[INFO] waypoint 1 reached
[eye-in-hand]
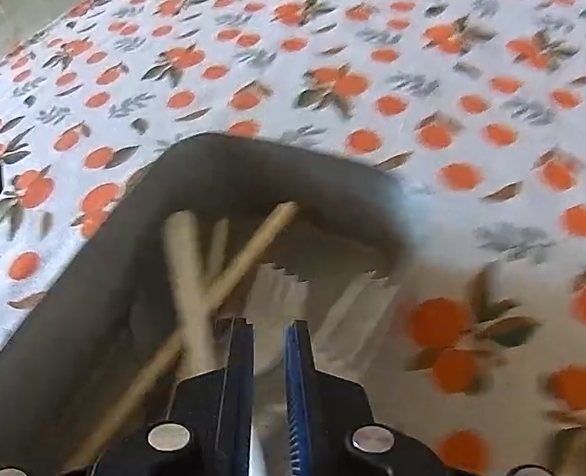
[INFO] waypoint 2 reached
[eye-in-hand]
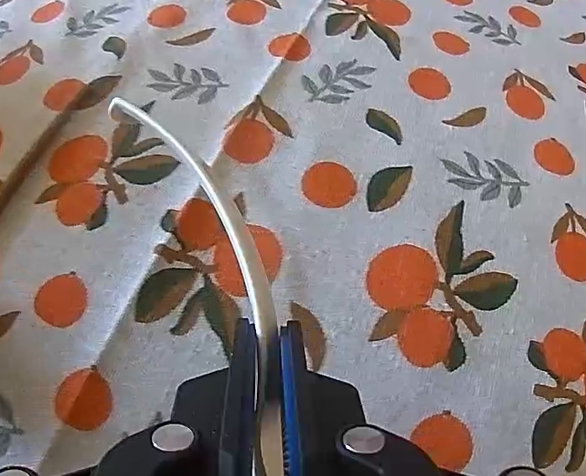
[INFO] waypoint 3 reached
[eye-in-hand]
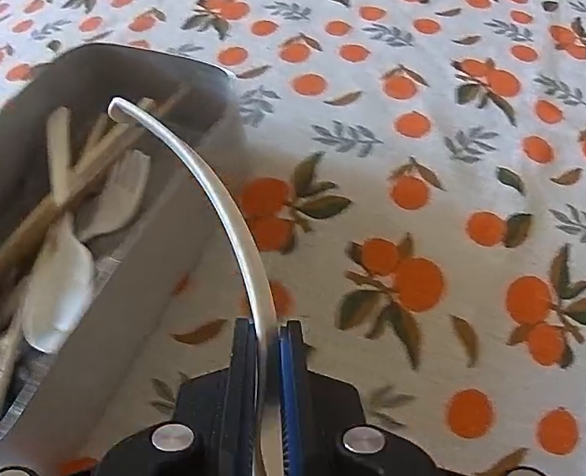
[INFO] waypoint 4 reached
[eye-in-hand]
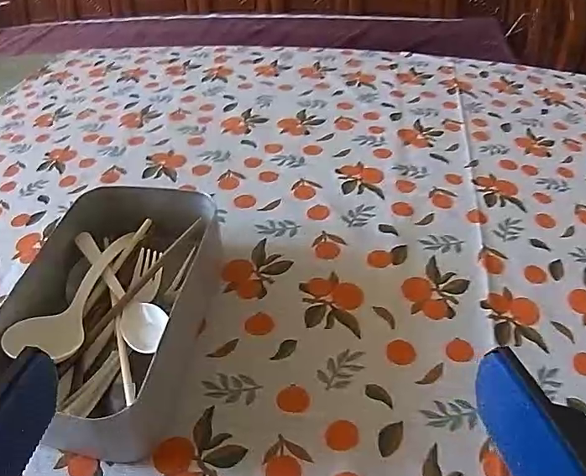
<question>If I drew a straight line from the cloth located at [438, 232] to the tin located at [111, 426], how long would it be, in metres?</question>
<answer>0.307m</answer>
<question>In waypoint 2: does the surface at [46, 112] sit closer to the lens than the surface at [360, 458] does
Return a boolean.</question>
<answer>false</answer>
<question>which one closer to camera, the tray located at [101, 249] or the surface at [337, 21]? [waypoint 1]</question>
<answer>The tray located at [101, 249], by the look of it.</answer>
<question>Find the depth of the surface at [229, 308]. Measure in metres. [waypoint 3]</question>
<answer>Its depth is about 0.230m.</answer>
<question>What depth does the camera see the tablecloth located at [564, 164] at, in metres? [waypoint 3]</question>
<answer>0.268m from the camera.</answer>
